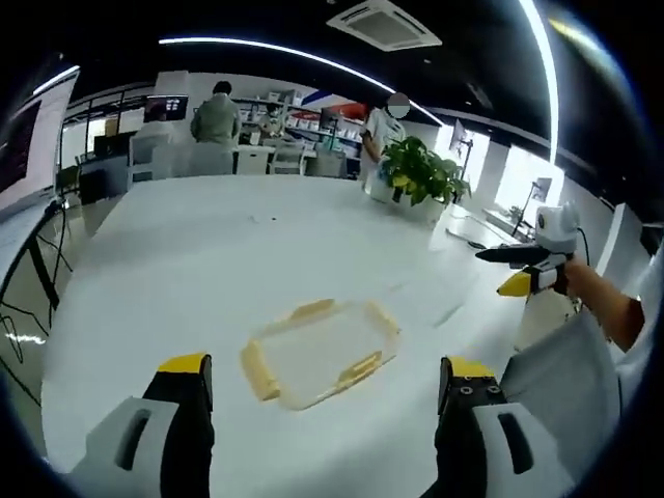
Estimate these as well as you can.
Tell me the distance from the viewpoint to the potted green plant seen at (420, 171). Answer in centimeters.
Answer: 74.6 centimeters
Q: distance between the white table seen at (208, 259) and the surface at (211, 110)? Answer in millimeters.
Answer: 2332 millimeters
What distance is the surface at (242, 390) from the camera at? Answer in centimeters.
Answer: 17.2 centimeters
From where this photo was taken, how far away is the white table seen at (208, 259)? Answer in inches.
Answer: 13.4 inches
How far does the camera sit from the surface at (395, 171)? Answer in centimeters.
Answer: 81.1 centimeters
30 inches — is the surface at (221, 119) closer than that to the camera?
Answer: no
